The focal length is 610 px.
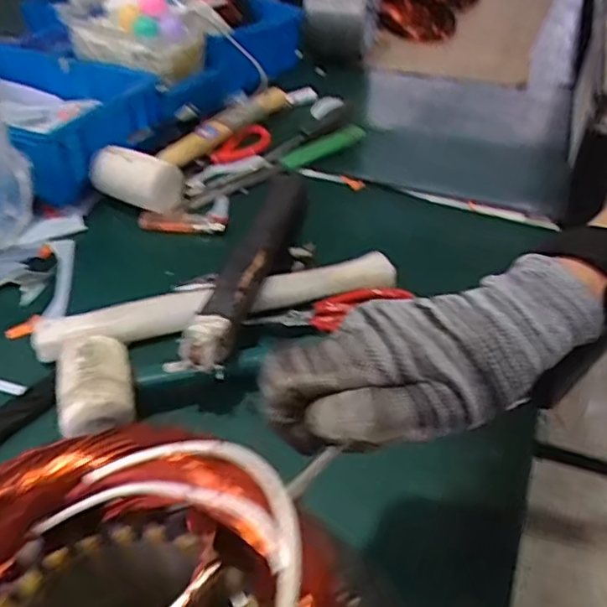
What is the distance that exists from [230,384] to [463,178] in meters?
0.521

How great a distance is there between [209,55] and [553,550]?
0.987m

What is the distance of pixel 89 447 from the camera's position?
0.216m

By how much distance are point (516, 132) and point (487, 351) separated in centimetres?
72.7

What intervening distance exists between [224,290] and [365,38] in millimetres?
571

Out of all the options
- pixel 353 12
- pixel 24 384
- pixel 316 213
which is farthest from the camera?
pixel 353 12

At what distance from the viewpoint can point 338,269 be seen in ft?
1.773

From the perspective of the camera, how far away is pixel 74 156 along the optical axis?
606mm

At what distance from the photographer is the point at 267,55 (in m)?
0.833

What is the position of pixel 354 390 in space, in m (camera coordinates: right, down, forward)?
(0.021, 0.035, 0.249)

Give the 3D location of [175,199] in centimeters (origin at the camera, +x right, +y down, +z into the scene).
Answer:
(-12.9, -10.5, 61.5)

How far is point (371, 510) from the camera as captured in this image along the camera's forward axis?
0.392 metres

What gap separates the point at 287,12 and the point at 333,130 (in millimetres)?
276

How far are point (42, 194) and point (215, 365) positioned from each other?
1.053 ft

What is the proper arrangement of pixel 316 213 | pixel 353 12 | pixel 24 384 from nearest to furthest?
pixel 24 384, pixel 316 213, pixel 353 12

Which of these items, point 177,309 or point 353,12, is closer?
point 177,309

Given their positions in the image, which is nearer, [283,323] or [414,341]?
[414,341]

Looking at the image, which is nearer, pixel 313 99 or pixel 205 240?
pixel 205 240

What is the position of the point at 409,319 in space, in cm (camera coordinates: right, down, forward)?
(4.6, 0.7, 26.6)

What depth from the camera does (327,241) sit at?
0.683 meters

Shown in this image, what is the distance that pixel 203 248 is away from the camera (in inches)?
23.52

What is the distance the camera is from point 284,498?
187 millimetres

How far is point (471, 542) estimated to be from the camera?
37.7cm
